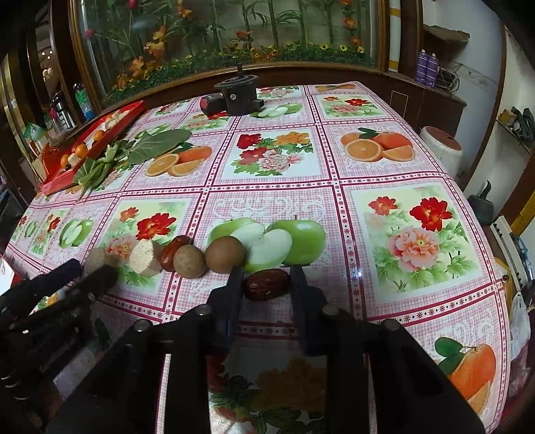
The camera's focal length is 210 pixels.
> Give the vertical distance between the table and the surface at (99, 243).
0.015m.
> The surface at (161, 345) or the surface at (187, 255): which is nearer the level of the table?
The surface at (187, 255).
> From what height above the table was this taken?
0.121m.
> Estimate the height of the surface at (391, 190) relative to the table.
0.000m.
